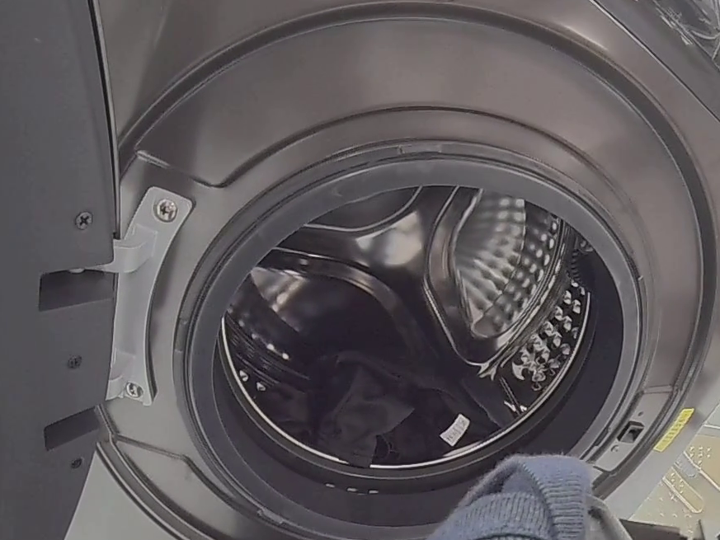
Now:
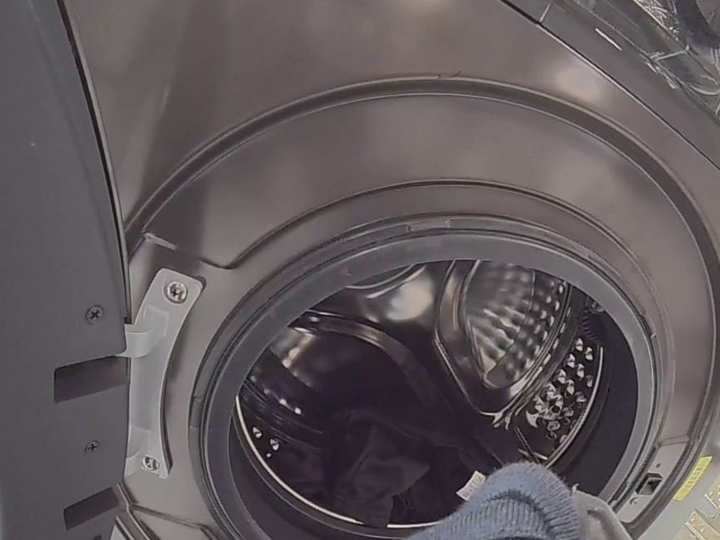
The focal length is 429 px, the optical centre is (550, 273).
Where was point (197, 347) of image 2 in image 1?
[184, 268]
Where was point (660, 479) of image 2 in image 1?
[641, 428]
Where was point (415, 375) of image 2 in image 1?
[403, 321]
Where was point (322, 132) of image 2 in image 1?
[318, 51]
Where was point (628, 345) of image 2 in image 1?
[615, 288]
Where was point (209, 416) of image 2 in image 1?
[194, 339]
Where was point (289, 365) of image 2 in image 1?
[277, 310]
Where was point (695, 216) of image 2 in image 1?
[687, 160]
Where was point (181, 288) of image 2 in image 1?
[171, 207]
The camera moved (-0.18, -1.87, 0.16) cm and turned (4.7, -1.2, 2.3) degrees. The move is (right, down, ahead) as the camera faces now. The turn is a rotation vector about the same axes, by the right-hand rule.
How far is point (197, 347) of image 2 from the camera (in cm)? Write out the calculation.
Match in image 1: (184, 268)
Lens distortion: too large to triangulate
Depth by eye ~ 17.9 cm
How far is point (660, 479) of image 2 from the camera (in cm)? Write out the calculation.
Match in image 1: (641, 428)
Lens distortion: too large to triangulate
Depth by eye ~ 36.8 cm
